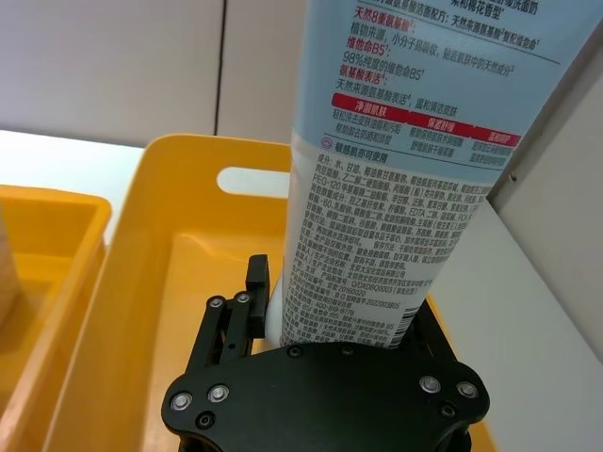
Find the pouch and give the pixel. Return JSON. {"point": [415, 141]}
